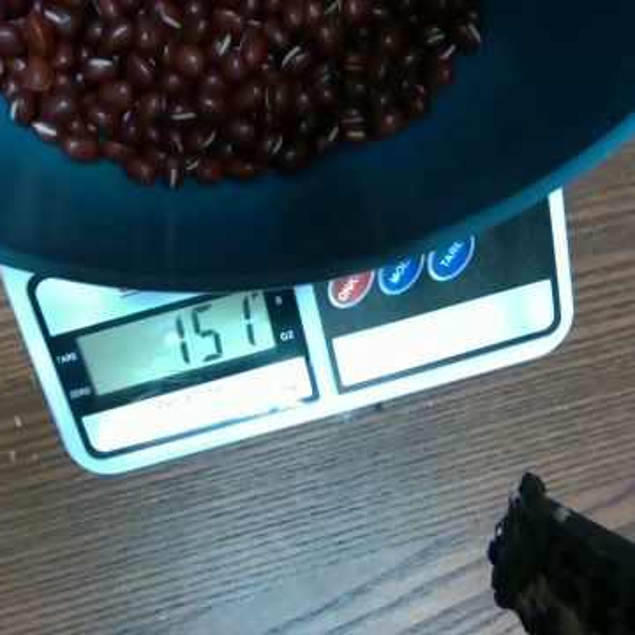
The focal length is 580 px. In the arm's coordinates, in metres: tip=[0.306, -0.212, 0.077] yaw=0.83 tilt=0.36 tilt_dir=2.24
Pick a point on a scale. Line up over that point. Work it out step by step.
Scale: pixel (179, 373)
Spot straight below the gripper: (224, 412)
Offset right in the picture ≈ -0.013 m
Offset up in the picture ≈ 0.011 m
Picture right, in the arm's axes = (cos(yaw), sin(yaw)) = (cos(0.83), sin(0.83)) = (0.675, 0.738)
Picture up, in the arm's axes = (-sin(yaw), cos(yaw)) = (-0.738, 0.675)
Move = offset right × picture right + offset up × picture up = -0.013 × (0.675, 0.738) + 0.011 × (-0.738, 0.675) = (-0.017, -0.002) m
Goal = tip + move = (0.306, -0.212) + (-0.017, -0.002) = (0.289, -0.214) m
Length of the move = √((-0.017)² + (-0.002)²) = 0.017 m
Already lined up (within 0.02 m)? 0.017 < 0.02, so yes
